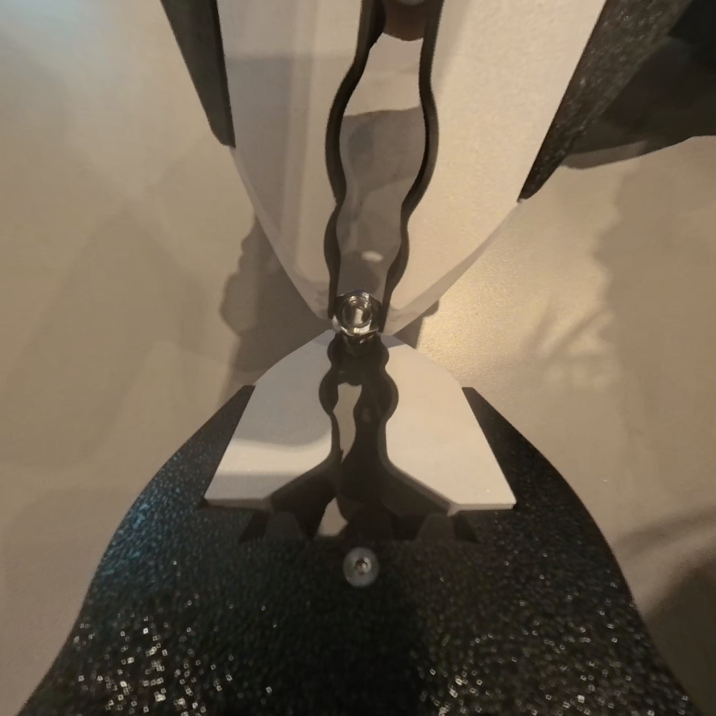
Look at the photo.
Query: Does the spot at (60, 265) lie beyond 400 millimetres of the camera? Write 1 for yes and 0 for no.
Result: 0
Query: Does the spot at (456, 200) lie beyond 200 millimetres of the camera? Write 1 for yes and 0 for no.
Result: 0
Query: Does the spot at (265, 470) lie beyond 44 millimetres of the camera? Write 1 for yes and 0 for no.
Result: 1
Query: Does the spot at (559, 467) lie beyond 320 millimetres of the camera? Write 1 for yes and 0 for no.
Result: 0
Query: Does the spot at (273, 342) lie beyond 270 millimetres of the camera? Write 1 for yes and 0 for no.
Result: 0
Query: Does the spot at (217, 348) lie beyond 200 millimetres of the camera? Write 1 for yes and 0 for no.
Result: 0
